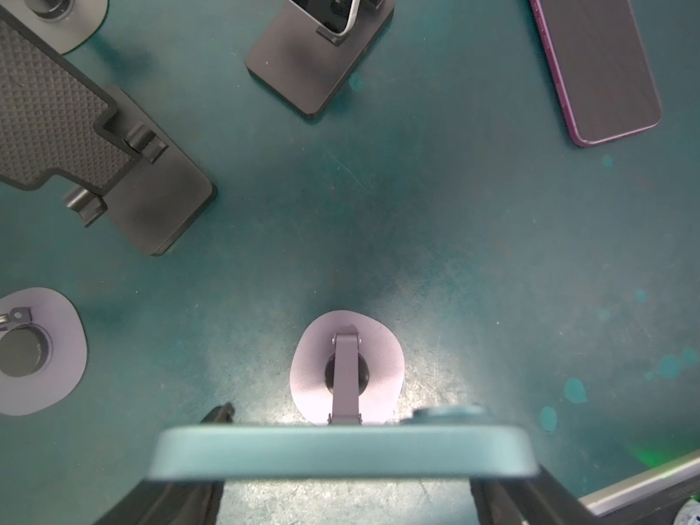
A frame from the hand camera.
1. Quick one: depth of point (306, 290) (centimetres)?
22.5 cm or so.
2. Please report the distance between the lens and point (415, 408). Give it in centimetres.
Point (415, 408) sits about 22.2 cm away.
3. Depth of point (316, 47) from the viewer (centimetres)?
Looks like 22.5 cm.
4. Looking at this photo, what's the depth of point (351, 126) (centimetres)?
The camera is 23.1 cm from point (351, 126).
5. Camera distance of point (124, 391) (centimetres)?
About 21.9 cm.
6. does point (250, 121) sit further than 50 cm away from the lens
No
